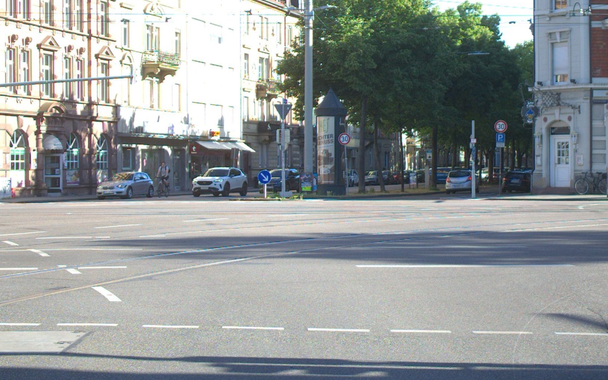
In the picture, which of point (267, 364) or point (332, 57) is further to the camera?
point (332, 57)

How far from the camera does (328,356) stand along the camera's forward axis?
9560mm

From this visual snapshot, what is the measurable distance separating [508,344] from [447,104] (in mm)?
65087

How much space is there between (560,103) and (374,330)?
1952 inches

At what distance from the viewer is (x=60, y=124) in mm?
68464

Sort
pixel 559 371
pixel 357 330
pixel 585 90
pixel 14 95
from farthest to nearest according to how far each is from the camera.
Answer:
pixel 14 95 → pixel 585 90 → pixel 357 330 → pixel 559 371

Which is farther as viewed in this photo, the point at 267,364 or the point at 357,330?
the point at 357,330

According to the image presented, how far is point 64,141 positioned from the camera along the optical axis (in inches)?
2695

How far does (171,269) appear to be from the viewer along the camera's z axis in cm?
1623

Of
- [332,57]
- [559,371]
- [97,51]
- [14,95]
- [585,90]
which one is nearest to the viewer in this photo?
[559,371]

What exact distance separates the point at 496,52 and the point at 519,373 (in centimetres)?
7136

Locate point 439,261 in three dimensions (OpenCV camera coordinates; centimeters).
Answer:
(190, 99, 1801)

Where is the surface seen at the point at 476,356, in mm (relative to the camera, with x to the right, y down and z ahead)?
(1295, 1248, 9675)

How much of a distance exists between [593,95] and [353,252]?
40.6m

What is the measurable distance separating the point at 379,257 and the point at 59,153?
53.3 m

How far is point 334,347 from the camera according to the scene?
9.97m

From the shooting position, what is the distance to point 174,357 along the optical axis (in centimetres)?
944

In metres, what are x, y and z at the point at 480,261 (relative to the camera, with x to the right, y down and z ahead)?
(2.47, 0.99, 17.99)

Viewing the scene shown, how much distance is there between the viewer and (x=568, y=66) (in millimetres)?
58925

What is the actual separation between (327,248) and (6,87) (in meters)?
46.1

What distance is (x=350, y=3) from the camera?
226ft

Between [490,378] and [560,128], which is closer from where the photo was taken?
[490,378]

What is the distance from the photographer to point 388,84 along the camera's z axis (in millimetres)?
72822
